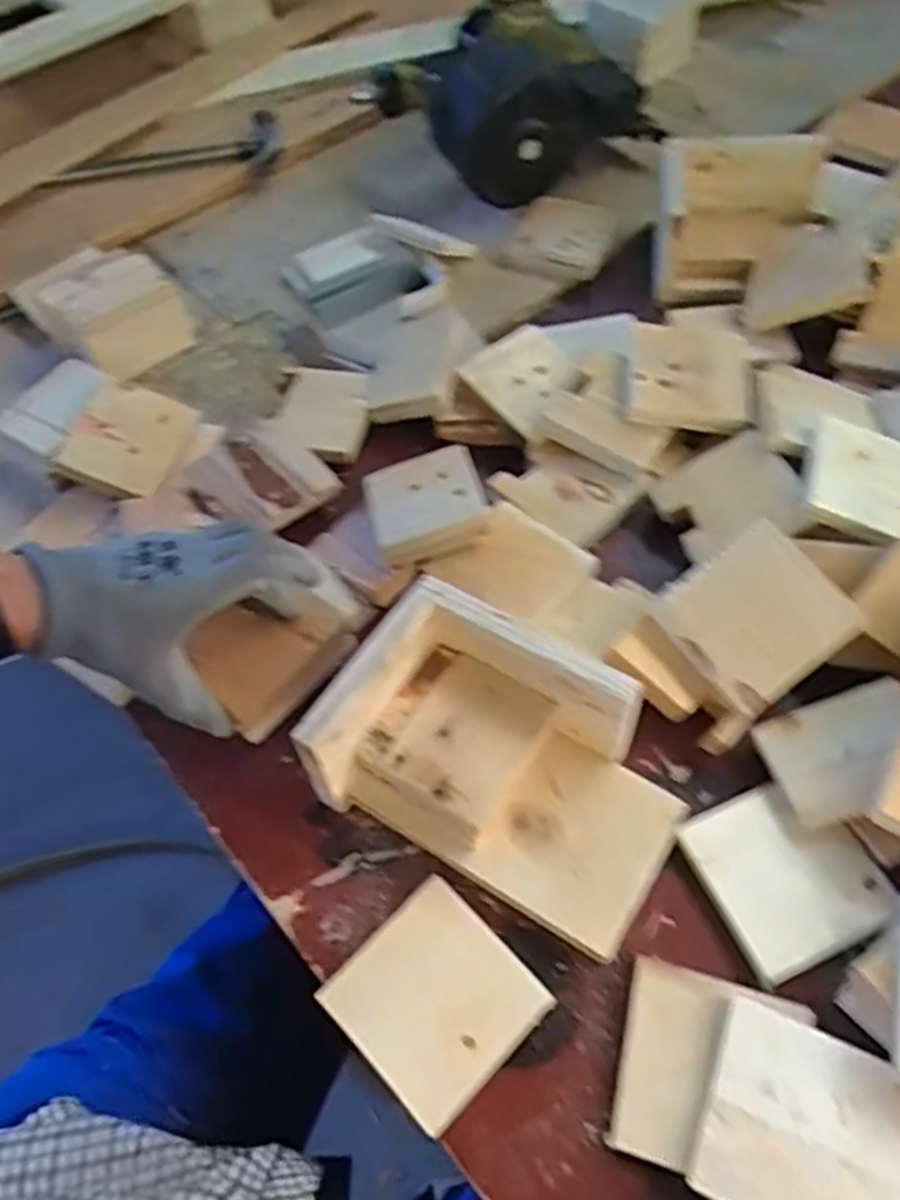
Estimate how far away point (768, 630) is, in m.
0.515
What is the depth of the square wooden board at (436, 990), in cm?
45.3
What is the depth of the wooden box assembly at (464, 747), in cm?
48.1
